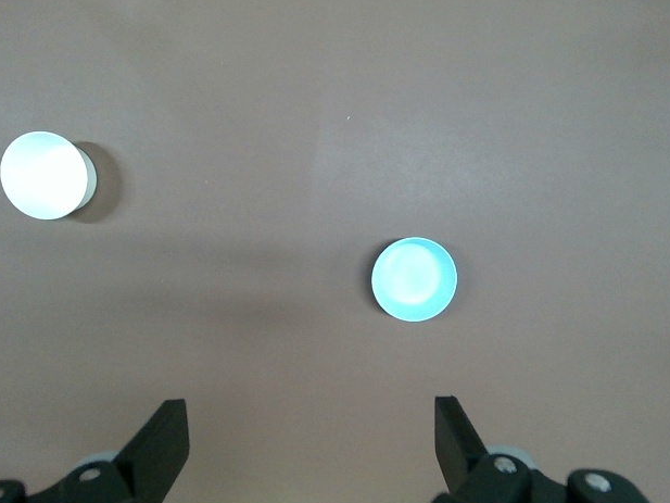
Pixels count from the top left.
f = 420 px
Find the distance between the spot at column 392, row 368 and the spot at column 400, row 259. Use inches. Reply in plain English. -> The direct distance between the spot at column 392, row 368 and the spot at column 400, row 259 works out to 6.8 in.
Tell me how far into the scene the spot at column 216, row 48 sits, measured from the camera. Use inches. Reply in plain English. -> In this image, the depth of the spot at column 216, row 48 is roughly 23.6 in.
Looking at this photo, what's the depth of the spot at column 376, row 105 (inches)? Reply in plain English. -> From the viewpoint of this photo, the spot at column 376, row 105 is 23.7 in away.
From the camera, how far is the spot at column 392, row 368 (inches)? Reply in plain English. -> Along the camera's viewing axis, the spot at column 392, row 368 is 25.5 in out.
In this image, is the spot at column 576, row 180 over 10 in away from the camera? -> Yes.
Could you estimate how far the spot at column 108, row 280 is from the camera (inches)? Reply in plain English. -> From the lens, the spot at column 108, row 280 is about 25.3 in away.
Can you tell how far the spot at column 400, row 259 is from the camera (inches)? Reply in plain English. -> The range from the camera to the spot at column 400, row 259 is 24.5 in.
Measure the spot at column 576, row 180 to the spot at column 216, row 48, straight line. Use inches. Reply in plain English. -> The spot at column 576, row 180 and the spot at column 216, row 48 sit about 21.9 in from each other.
